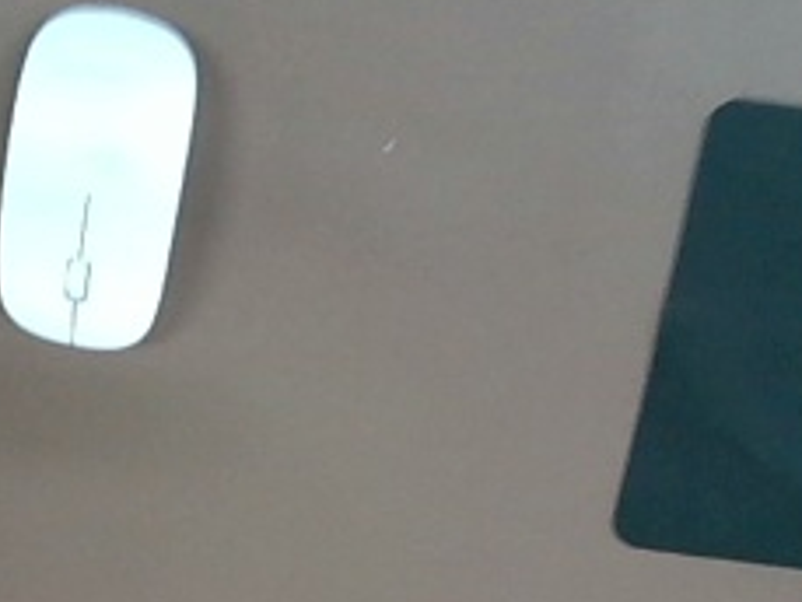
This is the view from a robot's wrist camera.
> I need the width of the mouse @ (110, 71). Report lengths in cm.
5.9 cm.
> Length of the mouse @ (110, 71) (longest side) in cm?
11.2 cm.
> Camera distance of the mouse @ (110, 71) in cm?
43.8 cm.
